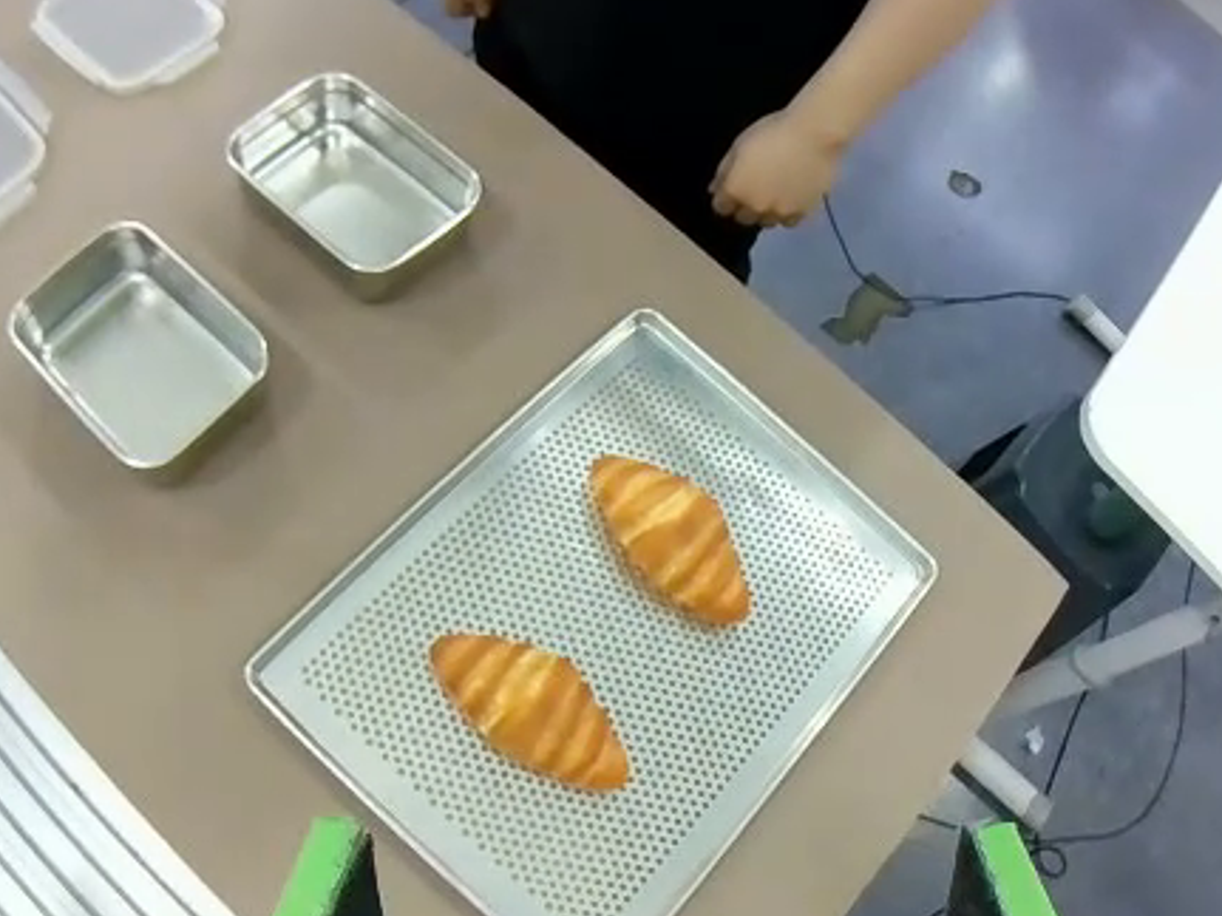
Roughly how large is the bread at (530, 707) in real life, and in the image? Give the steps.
Physical size ≈ 12.5 cm
Opposite edges: (435, 669), (620, 743)
Apparent size = √((620 - 435)² + (743 - 669)²) = 199 px
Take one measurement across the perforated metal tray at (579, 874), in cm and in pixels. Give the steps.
Physical size ≈ 30.7 cm
Opposite edges: (433, 490), (770, 790)
Apparent size = √((770 - 433)² + (790 - 490)²) = 451 px
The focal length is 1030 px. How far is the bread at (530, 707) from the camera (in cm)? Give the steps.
Depth = focal length · physical size / apparent size = 1030 · 12.5 / 199 = 64.7 cm
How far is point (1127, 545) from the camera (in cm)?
138.1
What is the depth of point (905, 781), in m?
0.707
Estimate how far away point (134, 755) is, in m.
0.587
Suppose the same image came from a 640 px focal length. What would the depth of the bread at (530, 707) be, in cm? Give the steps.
Depth = focal length · physical size / apparent size = 640 · 12.5 / 199 = 40.2 cm
